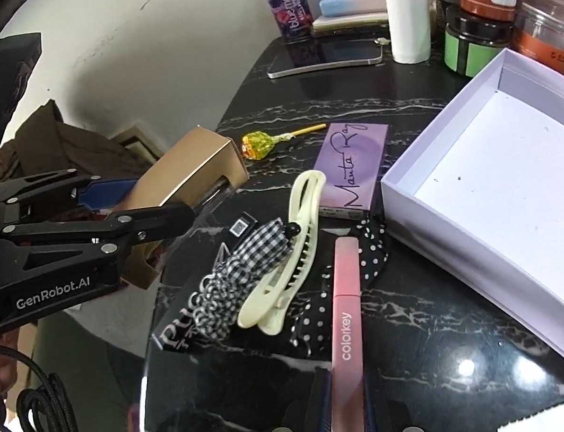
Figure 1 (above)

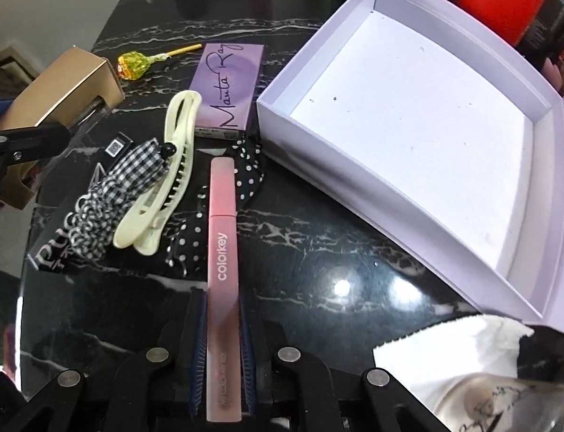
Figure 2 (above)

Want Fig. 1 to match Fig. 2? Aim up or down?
down
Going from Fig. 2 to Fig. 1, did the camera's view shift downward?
no
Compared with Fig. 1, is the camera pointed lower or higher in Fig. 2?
lower
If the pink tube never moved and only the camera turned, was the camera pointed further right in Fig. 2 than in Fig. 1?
yes
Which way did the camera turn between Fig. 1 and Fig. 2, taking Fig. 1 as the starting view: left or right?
right
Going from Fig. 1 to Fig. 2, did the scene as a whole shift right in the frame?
no
